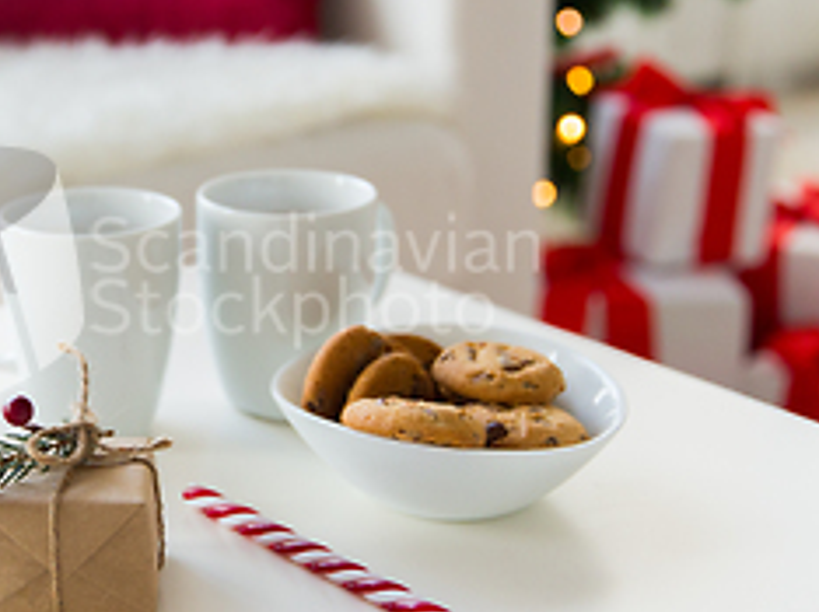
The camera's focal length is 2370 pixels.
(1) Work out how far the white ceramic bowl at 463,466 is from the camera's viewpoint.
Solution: 40.2 inches
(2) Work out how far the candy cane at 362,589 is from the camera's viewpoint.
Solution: 39.5 inches
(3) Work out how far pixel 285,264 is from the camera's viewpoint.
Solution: 44.7 inches
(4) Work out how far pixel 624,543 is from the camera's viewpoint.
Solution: 40.8 inches
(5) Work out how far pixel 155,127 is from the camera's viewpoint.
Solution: 63.4 inches
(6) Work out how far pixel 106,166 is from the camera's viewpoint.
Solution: 62.5 inches
